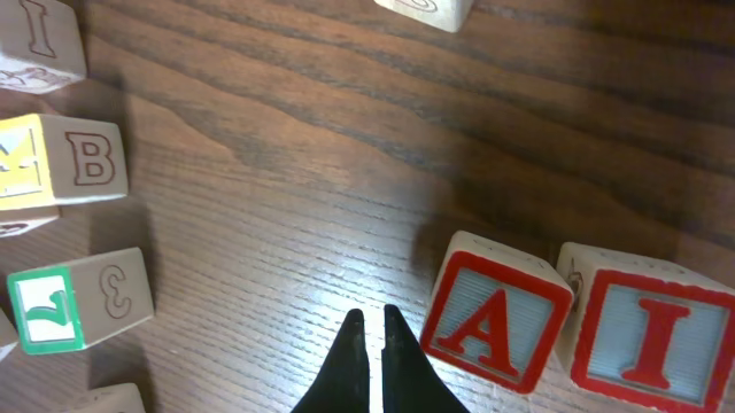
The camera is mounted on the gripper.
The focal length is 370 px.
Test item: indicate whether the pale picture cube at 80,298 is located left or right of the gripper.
left
